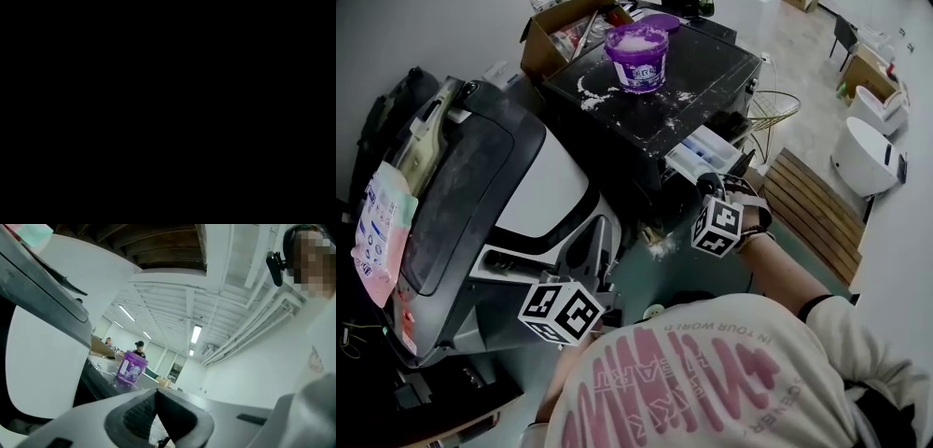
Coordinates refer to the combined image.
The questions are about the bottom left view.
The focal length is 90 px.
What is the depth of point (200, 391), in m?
3.838
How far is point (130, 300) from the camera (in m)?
3.128
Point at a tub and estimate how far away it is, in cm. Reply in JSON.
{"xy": [131, 366], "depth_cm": 49.9}
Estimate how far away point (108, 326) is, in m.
4.846
